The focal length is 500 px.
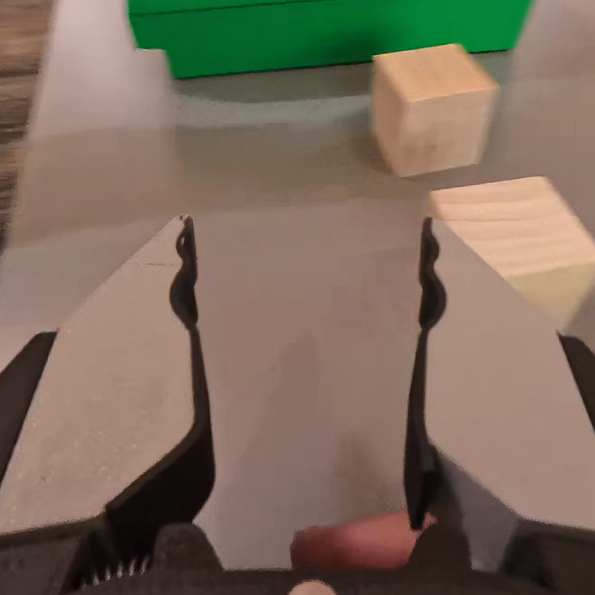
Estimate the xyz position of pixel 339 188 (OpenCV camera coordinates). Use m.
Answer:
(0.024, -0.065, 0.288)

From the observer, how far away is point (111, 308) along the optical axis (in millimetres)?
97

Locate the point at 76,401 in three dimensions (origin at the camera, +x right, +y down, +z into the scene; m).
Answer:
(-0.034, 0.015, 0.079)

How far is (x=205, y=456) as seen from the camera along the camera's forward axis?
0.078m

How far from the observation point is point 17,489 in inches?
2.66

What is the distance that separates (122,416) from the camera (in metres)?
0.077

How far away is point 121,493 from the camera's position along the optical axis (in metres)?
0.067

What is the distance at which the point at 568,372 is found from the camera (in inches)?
3.27

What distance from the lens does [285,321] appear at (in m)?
0.235

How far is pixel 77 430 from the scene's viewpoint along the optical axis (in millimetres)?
75

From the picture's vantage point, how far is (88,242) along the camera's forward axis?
0.273 meters
